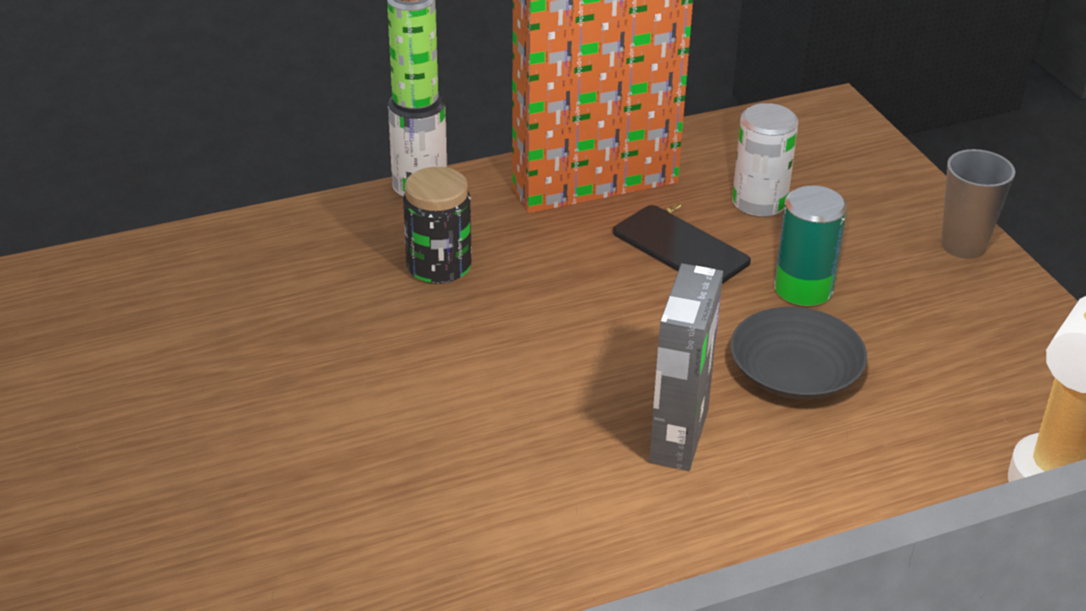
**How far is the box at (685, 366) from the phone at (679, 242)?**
About 0.38 metres

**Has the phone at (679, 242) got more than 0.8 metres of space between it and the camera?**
Yes

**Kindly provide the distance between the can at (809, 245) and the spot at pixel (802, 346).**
About 0.11 metres

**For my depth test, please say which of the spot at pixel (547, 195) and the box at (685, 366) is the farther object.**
The spot at pixel (547, 195)

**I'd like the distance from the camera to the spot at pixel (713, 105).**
About 3.63 metres

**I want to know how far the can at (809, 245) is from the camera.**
About 1.69 metres

